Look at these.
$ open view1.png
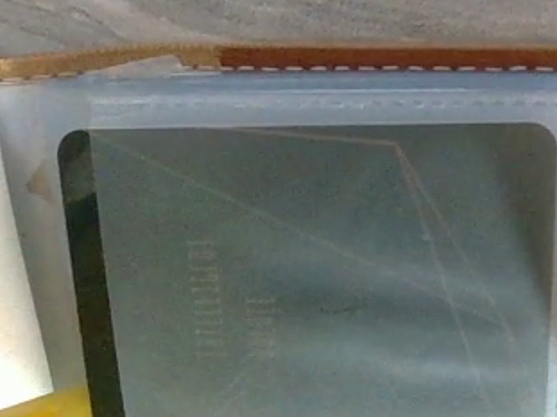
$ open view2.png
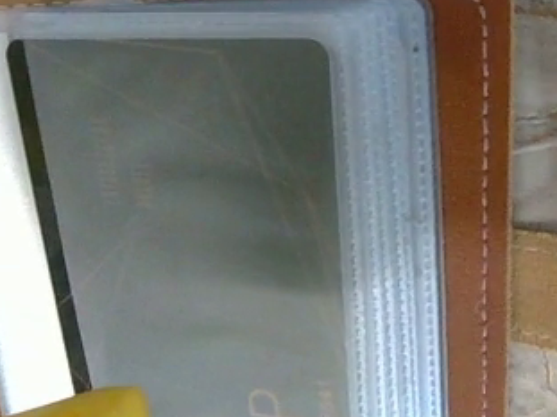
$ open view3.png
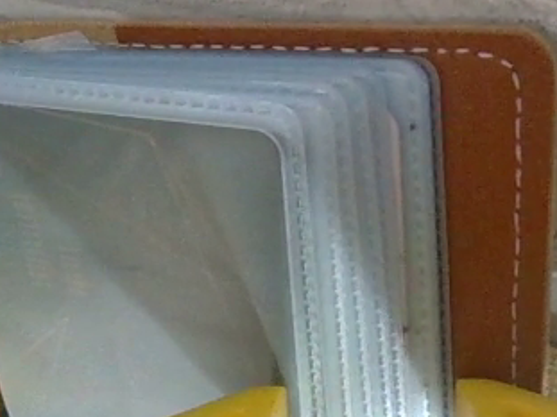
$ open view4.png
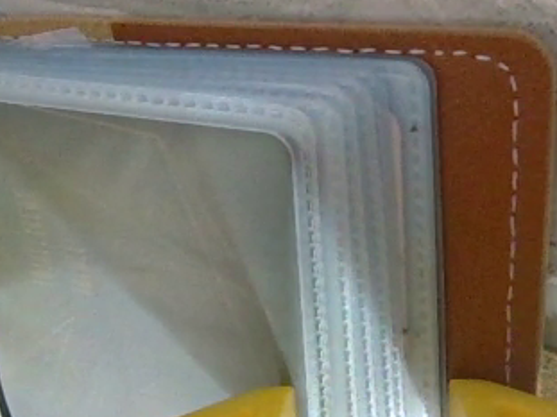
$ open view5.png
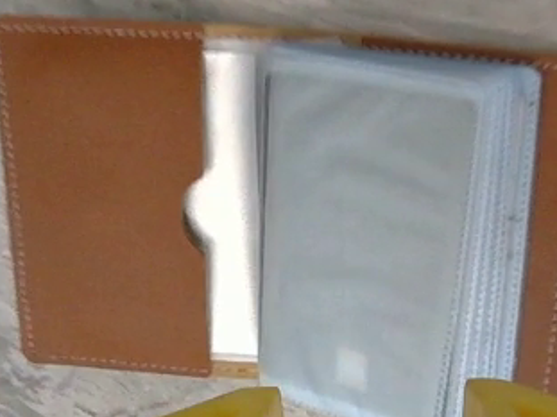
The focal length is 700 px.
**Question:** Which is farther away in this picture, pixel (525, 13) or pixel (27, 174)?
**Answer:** The more distant is pixel (27, 174).

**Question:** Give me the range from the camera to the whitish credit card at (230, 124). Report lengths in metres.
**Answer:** Estimated at 0.185 m.

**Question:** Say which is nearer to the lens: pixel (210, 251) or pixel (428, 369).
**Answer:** Pixel (428, 369), it seems.

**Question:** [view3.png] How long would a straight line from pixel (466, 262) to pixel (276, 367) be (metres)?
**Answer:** About 0.028 m apart.

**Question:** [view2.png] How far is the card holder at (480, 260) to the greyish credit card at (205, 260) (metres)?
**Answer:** Best guess: 0.046 m.

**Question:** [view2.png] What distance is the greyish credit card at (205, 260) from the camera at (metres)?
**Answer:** Estimated at 0.118 m.

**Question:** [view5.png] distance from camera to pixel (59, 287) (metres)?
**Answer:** Maybe 0.212 m.

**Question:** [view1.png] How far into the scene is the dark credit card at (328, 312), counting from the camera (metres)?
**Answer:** Looks like 0.089 m.

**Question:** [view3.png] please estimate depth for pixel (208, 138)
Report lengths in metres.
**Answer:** Pixel (208, 138) sits about 0.083 m away.

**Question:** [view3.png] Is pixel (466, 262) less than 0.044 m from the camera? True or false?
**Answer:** False.

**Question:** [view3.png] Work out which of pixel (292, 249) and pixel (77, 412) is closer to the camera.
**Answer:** That would be pixel (292, 249).

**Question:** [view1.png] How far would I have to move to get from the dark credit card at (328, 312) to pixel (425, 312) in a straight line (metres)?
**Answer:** Approximately 0.012 m.

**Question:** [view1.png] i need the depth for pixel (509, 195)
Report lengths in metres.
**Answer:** Roughly 0.085 m.

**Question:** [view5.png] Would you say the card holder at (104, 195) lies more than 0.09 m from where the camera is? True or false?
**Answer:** True.

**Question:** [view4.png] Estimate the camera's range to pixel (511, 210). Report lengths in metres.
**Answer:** Its depth is about 0.079 m.

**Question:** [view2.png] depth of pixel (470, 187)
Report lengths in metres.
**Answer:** Roughly 0.110 m from the viewpoint.

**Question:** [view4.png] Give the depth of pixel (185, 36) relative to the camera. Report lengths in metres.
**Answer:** The depth is 0.093 m.

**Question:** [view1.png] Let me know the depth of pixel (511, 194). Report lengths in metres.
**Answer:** Maybe 0.085 m.

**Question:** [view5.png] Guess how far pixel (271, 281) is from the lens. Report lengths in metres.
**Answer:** I'd say 0.191 m.

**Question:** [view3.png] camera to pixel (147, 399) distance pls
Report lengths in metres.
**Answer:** Pixel (147, 399) sits about 0.108 m away.

